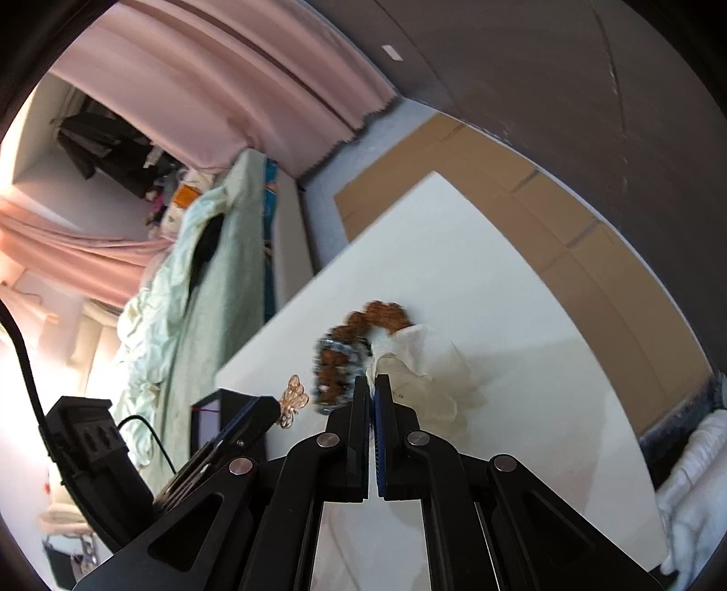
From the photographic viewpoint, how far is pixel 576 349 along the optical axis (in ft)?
0.403

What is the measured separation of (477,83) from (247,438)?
910 millimetres

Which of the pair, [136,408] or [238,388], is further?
[136,408]

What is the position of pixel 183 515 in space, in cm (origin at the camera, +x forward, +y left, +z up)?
(4.3, 4.5, -4.9)

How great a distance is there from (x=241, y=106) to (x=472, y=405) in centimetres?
158.0

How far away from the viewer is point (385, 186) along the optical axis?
104.8 cm

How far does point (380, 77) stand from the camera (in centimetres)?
110.5

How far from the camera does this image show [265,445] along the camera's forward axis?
0.272m

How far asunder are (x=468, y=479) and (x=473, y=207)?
0.198 metres

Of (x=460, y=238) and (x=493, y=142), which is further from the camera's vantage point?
(x=493, y=142)

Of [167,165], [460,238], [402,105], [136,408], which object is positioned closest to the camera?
[460,238]

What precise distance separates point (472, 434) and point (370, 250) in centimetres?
18.8

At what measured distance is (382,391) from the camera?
10.6 centimetres

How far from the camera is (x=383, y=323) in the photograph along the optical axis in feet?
0.683

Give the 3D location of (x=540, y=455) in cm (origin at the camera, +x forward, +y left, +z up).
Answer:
(11.6, -9.4, -7.8)

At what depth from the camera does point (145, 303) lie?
1.135 meters

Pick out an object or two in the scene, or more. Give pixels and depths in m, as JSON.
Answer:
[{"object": "translucent white pouch", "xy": [423, 364], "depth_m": 0.159}]

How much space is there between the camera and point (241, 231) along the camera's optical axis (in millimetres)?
742
